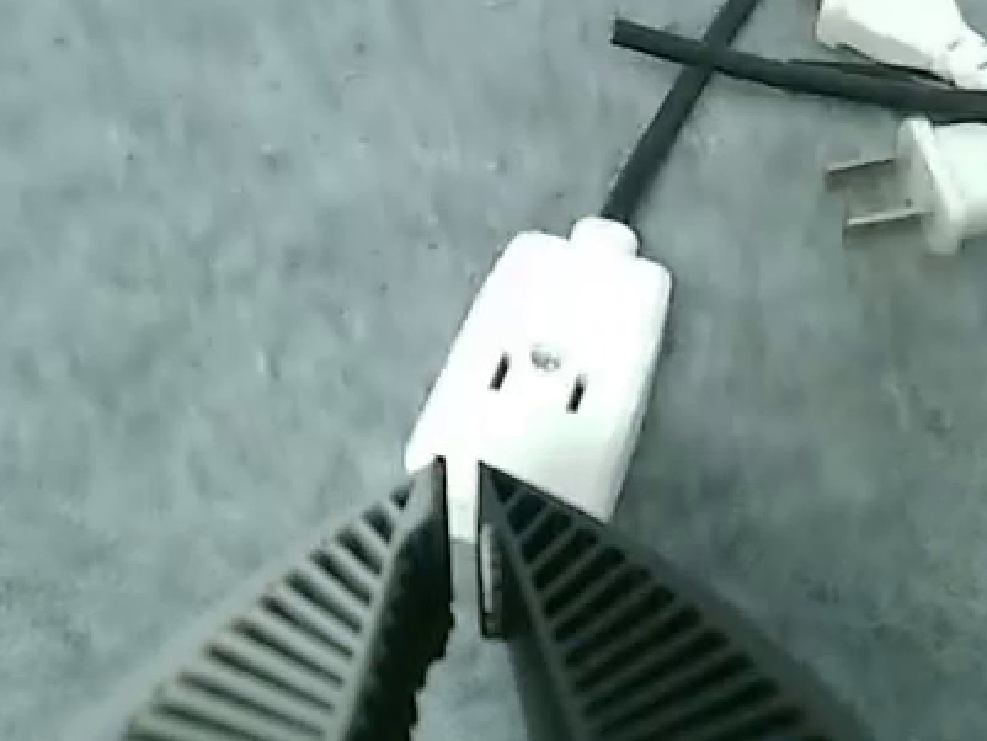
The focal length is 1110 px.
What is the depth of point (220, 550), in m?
0.177
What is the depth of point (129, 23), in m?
0.230
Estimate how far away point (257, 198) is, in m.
0.209
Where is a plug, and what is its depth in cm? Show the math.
Pixel: (547, 377)
Endpoints: (451, 353), (644, 413)
Size in the image = √((644 - 451)² + (413 - 353)²) = 202 px
True size ≈ 3.0 cm
Depth = focal length × true size / size in the image = 1110 × 3.0 / 202 = 16.5 cm
